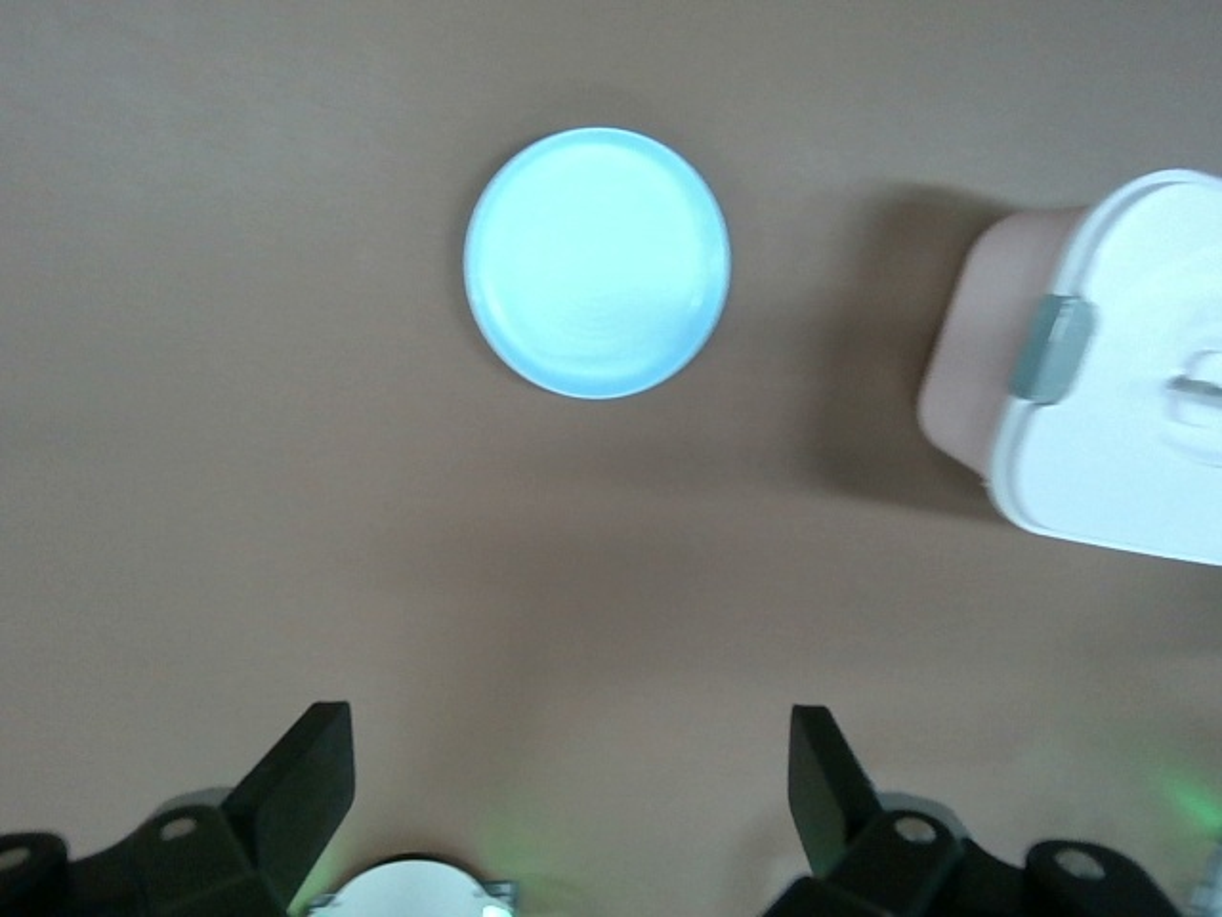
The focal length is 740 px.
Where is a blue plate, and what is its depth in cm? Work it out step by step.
Location: (596, 262)
Edge pixels: (597, 128), (597, 398)
Size in the image = 398 - 128 = 270 px
Actual size ≈ 18.4 cm
Depth = focal length * actual size / size in the image = 740 * 18.4 / 270 = 50.4 cm
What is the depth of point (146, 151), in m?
0.463
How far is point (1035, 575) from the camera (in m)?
0.701
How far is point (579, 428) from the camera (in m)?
0.573
